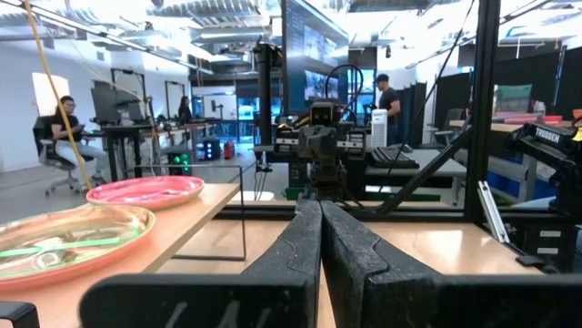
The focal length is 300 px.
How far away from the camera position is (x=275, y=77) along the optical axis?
46.54 inches

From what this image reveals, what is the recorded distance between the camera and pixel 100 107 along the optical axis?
3.498m

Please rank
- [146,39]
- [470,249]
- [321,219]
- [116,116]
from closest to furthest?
[321,219], [470,249], [116,116], [146,39]

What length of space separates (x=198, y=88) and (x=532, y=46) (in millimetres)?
5472

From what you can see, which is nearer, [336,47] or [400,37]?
[336,47]

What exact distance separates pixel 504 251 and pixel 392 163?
0.543 metres

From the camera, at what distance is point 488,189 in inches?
27.44

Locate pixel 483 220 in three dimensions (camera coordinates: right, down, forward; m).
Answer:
(0.459, 0.131, 0.704)

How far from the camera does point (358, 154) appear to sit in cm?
58.2

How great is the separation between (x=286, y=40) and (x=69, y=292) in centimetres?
93.9

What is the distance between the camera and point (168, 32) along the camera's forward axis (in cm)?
488.1

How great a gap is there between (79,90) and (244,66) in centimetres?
278.2

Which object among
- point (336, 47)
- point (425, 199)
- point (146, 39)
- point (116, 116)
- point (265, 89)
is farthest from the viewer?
point (146, 39)

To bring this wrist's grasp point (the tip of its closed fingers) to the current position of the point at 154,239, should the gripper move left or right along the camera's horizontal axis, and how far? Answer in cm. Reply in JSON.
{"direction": "left", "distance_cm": 15.3}

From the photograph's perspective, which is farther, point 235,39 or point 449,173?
point 235,39

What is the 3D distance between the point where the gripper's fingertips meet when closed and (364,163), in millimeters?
1006

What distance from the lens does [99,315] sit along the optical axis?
0.117ft

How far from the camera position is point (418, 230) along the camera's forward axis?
680mm

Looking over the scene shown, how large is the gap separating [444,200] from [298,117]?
58.2 centimetres

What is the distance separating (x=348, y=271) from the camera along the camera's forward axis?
0.069m

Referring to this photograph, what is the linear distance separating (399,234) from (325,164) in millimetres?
237

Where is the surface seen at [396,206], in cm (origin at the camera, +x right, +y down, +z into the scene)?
(26.5, 10.1, 75.2)

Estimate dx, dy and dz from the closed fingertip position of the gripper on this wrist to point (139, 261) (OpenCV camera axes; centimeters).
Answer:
(-14.5, 6.4, 14.6)

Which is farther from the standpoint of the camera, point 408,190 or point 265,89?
point 265,89

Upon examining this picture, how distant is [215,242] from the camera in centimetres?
63.7

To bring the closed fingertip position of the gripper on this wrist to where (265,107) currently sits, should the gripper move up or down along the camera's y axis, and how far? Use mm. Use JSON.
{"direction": "up", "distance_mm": 251}

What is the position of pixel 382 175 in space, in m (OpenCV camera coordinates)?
(0.318, 0.031, 1.053)
